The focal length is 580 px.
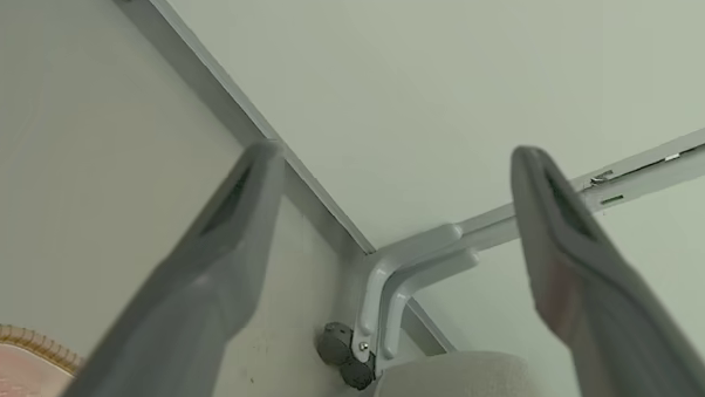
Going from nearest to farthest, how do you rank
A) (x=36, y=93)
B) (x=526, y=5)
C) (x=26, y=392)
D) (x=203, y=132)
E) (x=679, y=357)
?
(x=679, y=357), (x=26, y=392), (x=36, y=93), (x=526, y=5), (x=203, y=132)

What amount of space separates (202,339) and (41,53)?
27.69 inches

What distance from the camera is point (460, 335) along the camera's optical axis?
1.147m

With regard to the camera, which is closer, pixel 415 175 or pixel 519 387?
pixel 519 387

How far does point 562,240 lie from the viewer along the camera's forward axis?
85 mm

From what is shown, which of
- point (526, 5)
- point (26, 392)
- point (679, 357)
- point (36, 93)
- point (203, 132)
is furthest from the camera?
point (203, 132)

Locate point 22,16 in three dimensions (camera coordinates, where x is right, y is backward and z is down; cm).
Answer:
(-38.2, -65.8, -21.1)

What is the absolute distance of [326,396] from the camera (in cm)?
89.3

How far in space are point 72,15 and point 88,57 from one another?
0.197 feet

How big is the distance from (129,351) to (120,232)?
654mm

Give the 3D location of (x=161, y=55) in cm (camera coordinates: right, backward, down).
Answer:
(-28.2, -84.2, -21.2)

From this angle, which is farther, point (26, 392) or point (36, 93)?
point (36, 93)

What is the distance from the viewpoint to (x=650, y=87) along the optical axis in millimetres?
763

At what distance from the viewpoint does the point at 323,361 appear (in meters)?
0.923

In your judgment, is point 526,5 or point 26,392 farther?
point 526,5

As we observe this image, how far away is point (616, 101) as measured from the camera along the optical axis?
78.4 centimetres

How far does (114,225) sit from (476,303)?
0.669 m

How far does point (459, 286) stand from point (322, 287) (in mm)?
254

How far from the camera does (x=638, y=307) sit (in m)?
0.074

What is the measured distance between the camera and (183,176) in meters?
0.797

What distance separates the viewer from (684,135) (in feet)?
2.649

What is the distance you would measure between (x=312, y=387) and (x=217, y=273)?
0.837 metres

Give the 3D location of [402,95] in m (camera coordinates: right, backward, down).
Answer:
(0.072, -0.815, -0.149)
